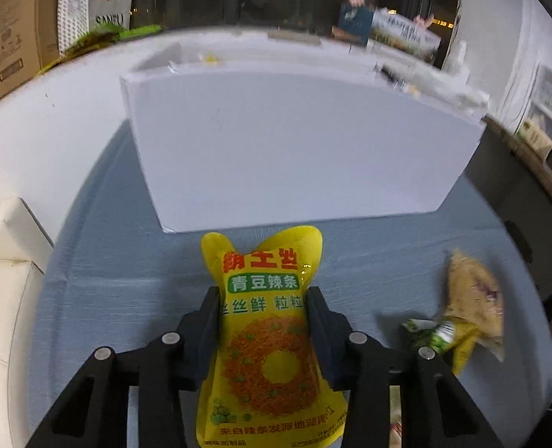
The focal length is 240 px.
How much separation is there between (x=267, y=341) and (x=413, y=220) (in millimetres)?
197

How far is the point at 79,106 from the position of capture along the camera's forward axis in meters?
0.262

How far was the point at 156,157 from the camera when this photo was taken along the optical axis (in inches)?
4.61

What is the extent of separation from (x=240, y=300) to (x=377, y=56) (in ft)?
1.452

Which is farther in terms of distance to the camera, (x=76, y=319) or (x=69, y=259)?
(x=69, y=259)

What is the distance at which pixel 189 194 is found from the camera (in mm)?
144

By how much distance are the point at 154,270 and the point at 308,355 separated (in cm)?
11.6

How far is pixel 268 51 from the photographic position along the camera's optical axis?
0.240 metres

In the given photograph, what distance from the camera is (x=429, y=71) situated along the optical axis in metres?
0.238

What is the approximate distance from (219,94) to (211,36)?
0.887ft

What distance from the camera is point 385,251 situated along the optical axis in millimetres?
184

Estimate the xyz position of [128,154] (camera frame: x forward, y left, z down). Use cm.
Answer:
(23.6, 17.5, -8.5)

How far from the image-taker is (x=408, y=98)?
0.115 metres

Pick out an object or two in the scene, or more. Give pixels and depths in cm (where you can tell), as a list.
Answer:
- white box (292,145): 13.2 cm
- green-yellow packet (437,336)
- brown snack packet (472,299)
- yellow snack pouch (269,346): 8.9 cm

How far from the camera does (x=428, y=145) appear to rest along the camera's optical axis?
14.9 centimetres

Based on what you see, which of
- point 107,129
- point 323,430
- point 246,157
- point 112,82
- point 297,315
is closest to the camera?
point 323,430

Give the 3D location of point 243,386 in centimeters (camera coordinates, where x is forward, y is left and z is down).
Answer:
(7.8, 1.2, 6.5)

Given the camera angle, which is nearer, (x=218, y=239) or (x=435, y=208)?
(x=218, y=239)
